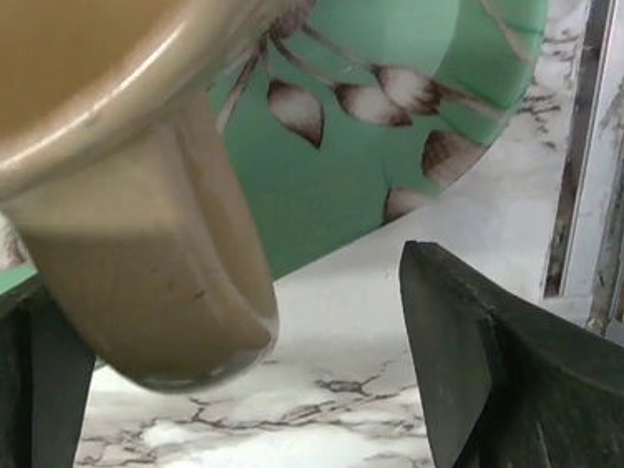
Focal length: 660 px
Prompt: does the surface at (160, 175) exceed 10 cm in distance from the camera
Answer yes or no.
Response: no

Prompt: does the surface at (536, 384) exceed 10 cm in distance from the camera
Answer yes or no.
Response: no

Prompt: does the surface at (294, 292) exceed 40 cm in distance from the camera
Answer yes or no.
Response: no

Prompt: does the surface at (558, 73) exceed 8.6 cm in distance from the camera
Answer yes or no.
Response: yes

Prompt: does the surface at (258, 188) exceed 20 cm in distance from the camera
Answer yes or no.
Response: no

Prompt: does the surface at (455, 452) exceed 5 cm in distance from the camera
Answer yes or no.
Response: yes

